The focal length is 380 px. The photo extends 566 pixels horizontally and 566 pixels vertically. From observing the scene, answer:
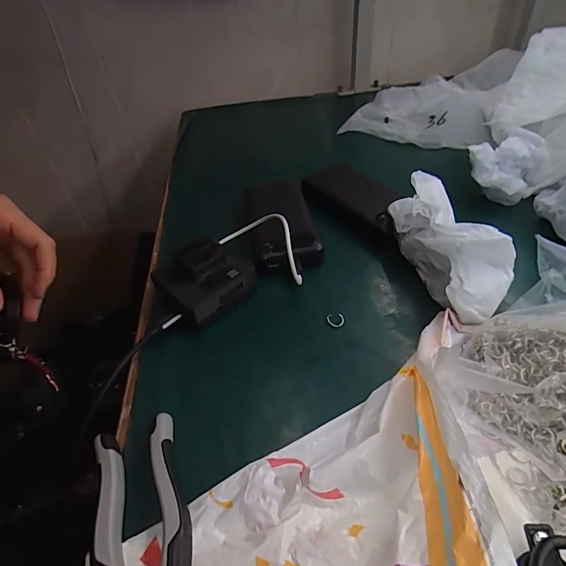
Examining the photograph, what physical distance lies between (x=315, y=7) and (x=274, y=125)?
0.28 meters

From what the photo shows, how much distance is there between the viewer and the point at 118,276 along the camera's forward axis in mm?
902

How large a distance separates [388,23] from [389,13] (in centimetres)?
1.8

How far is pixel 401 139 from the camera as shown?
60.1 centimetres

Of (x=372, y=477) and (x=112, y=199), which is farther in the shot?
(x=112, y=199)

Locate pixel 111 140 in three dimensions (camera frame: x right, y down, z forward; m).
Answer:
(-0.395, -0.328, 0.885)

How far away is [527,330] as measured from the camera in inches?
11.47

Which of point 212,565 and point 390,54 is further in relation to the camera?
point 390,54

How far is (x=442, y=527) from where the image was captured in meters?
0.20

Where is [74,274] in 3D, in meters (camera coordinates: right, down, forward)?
(-0.482, -0.019, 0.888)

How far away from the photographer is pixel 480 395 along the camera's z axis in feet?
0.90

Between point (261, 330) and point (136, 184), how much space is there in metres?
0.76

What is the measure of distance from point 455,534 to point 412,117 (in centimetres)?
58.5

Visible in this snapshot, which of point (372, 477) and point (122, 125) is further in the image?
point (122, 125)

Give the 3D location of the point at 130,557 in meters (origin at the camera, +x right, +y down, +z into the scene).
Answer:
(-0.091, 0.164, 0.230)

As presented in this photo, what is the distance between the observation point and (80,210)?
3.385 ft

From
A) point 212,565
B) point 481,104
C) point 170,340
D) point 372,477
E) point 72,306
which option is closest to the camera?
point 212,565

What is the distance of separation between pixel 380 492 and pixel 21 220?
32.1 centimetres

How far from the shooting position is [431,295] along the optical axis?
360 mm

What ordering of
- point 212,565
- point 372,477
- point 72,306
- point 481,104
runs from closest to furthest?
1. point 212,565
2. point 372,477
3. point 481,104
4. point 72,306

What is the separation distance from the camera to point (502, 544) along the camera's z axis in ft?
0.57

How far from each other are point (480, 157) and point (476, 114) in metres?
0.20

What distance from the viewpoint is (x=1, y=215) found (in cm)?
28.5
